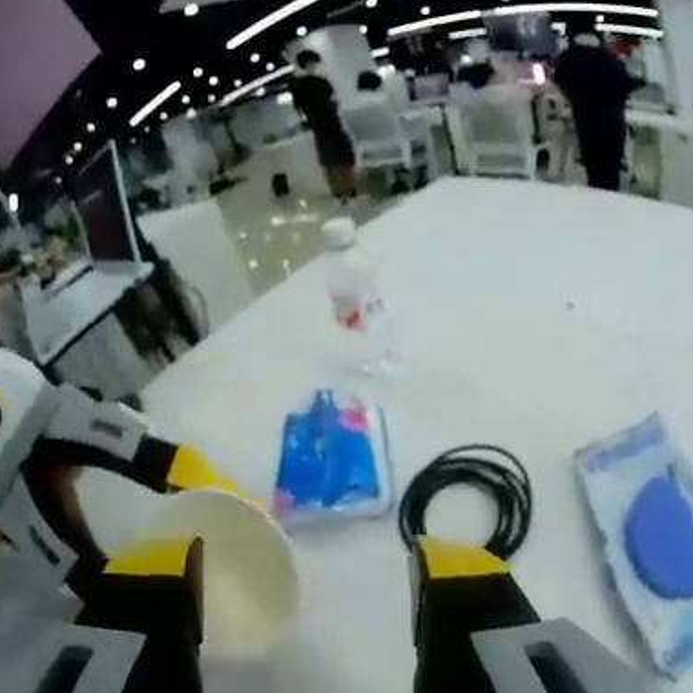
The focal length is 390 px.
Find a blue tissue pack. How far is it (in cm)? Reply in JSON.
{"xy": [334, 476], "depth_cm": 31.7}
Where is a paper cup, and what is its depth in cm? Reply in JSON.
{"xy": [248, 564], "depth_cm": 13.3}
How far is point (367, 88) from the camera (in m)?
2.348
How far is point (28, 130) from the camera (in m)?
0.492
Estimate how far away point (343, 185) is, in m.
3.281
